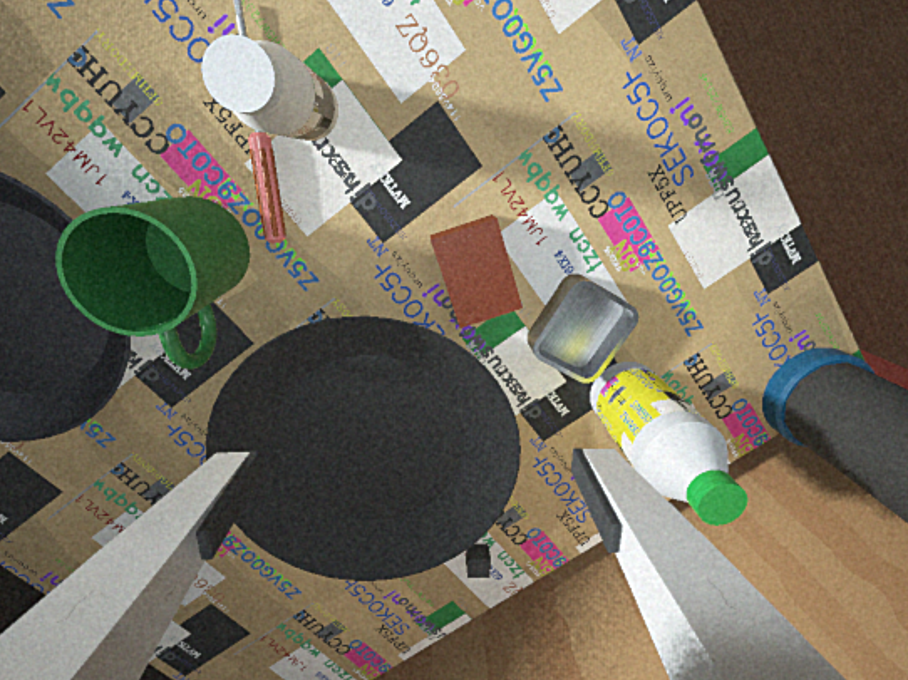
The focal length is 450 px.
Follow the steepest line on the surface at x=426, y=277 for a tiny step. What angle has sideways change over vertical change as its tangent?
about 90°
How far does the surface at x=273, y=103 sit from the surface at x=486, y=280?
about 17.8 cm
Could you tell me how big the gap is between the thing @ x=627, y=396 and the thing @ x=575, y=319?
about 1.5 cm
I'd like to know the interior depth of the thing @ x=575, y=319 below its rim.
about 2.0 cm
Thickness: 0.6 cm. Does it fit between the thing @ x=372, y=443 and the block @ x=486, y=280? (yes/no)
yes
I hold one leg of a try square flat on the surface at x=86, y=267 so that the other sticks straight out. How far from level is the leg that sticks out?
about 0°
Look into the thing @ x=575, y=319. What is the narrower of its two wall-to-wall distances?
about 5.4 cm
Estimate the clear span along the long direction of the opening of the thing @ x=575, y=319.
about 6.4 cm
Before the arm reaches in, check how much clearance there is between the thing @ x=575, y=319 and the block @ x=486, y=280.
about 2.4 cm
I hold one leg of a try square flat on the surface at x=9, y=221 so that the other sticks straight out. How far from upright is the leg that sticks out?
about 0°
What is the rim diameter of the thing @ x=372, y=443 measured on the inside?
about 24.8 cm
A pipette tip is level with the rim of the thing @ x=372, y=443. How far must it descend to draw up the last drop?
about 2.8 cm
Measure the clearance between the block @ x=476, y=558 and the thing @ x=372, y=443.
about 2.2 cm
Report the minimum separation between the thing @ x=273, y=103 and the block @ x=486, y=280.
about 9.9 cm
